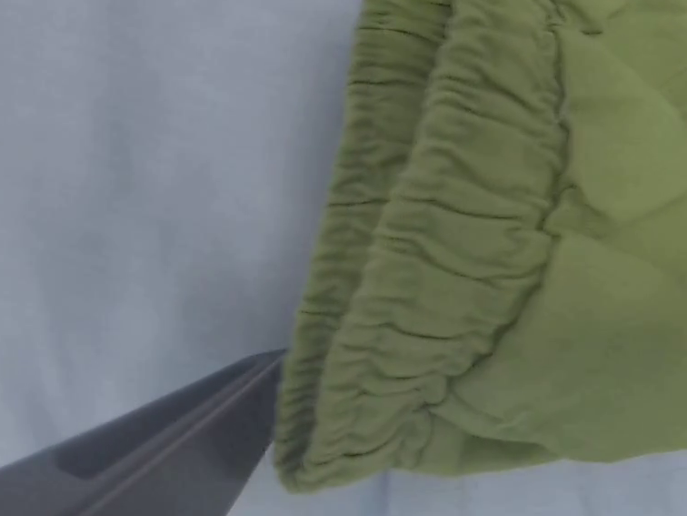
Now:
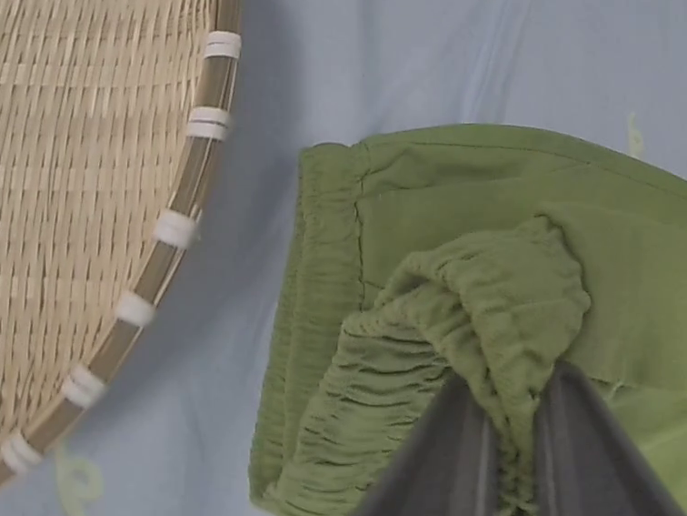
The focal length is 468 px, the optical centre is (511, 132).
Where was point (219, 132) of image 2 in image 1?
moved
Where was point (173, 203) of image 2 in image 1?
moved
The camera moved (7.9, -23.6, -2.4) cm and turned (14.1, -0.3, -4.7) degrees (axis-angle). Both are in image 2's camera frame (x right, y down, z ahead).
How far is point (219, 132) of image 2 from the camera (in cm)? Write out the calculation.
In image 1: it moved, so can't triangulate
Estimated depth: about 12.7 cm
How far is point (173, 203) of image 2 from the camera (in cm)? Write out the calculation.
In image 1: it moved, so can't triangulate
Estimated depth: about 11.5 cm
